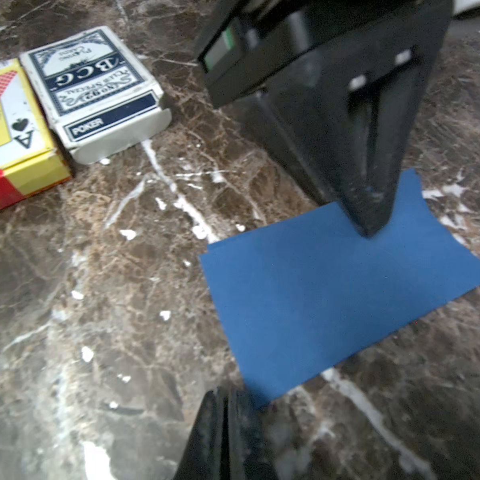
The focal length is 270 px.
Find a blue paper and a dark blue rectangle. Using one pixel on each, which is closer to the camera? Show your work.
Blue paper: pixel (315, 289), depth ~ 12.1 cm
Dark blue rectangle: pixel (107, 119), depth ~ 15.4 cm
Compare the depths: 12.1 < 15.4
Answer: blue paper
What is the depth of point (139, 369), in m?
0.107
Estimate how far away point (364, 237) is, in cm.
13.2
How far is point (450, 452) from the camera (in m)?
0.093
